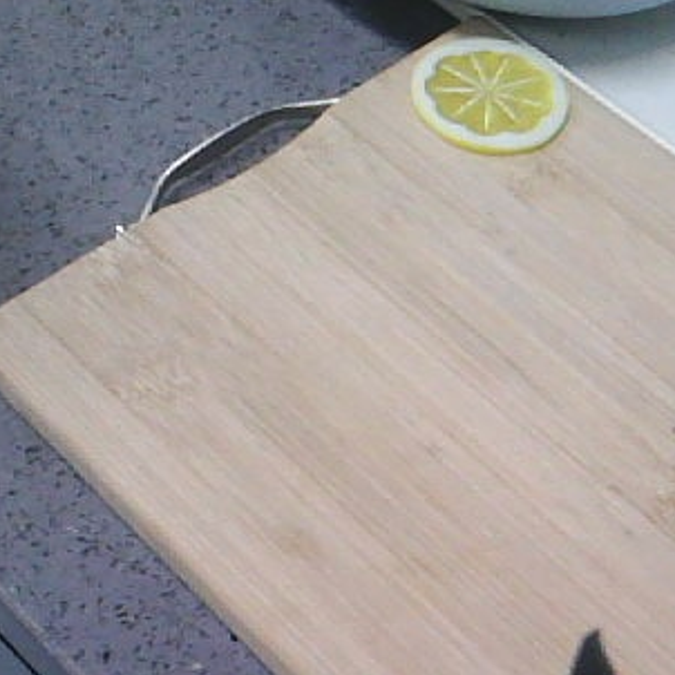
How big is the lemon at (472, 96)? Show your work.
Real size ≈ 5.8 cm
Edges: (412, 96), (566, 96)
Size in pixels = 566 − 412 = 154 px
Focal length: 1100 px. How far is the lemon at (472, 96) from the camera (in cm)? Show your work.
Depth = focal length × real size ÷ size in pixels = 1100 × 5.8 ÷ 154 = 41.4 cm
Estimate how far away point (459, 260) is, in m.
0.37
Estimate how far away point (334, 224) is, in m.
0.38
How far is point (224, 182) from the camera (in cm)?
39.4
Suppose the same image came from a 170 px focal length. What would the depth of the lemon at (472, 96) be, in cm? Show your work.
Depth = focal length × real size ÷ size in pixels = 170 × 5.8 ÷ 154 = 6.4 cm
